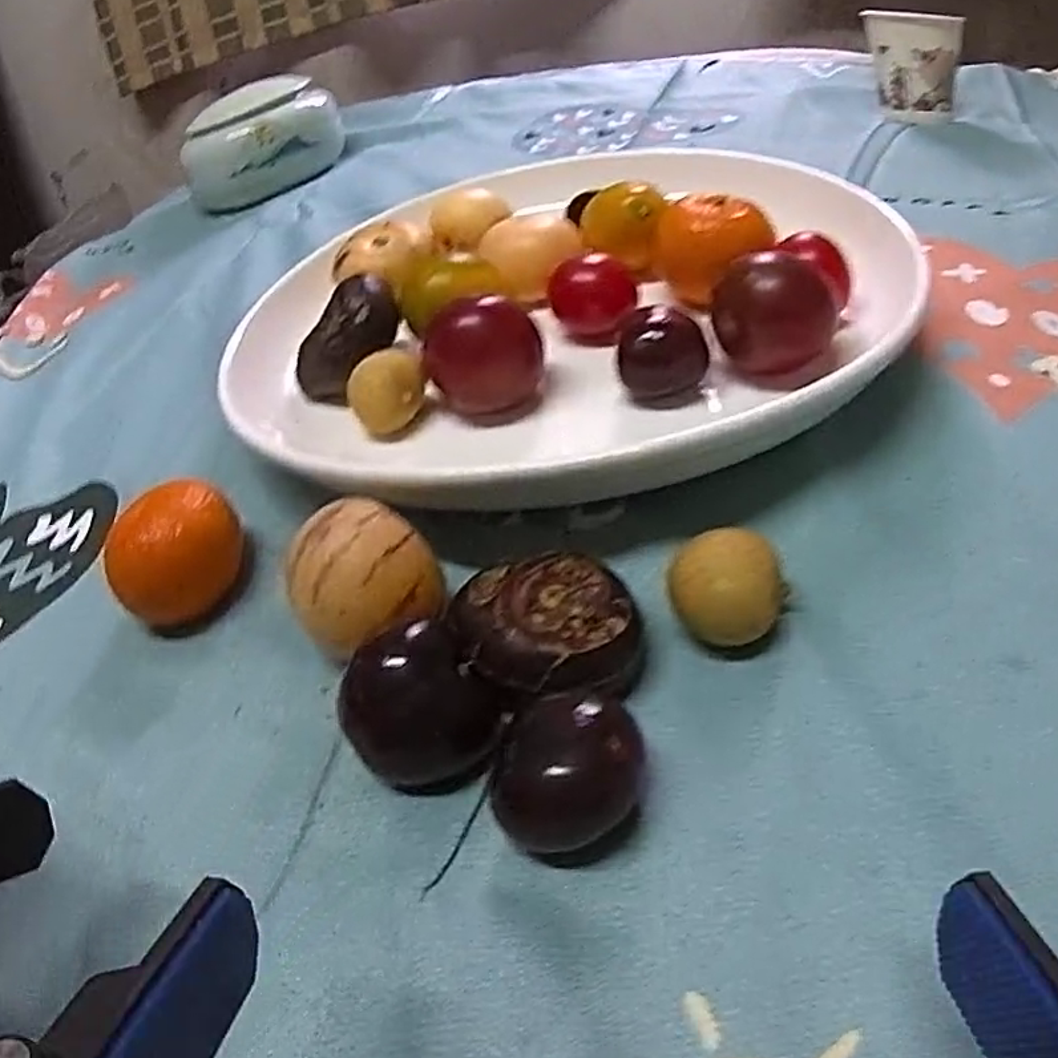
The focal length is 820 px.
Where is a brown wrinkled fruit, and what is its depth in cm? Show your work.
Pixel: (548, 609)
Endpoints: (454, 626), (642, 623)
Apparent size = √((642 − 454)² + (626 − 623)²) = 188 px
Actual size ≈ 4.1 cm
Distance = focal length × actual size ÷ apparent size = 820 × 4.1 ÷ 188 = 17.9 cm
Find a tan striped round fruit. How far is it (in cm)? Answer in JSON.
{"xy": [364, 577], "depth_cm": 17.6}
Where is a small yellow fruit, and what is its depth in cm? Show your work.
Pixel: (723, 588)
Endpoints: (706, 532), (750, 650)
Apparent size = √((750 − 706)² + (650 − 532)²) = 126 px
Actual size ≈ 2.8 cm
Distance = focal length × actual size ÷ apparent size = 820 × 2.8 ÷ 126 = 18.2 cm
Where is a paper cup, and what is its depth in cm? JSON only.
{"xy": [911, 65], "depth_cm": 41.7}
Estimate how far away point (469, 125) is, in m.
0.55
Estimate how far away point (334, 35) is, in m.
0.99
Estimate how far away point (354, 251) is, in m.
0.30
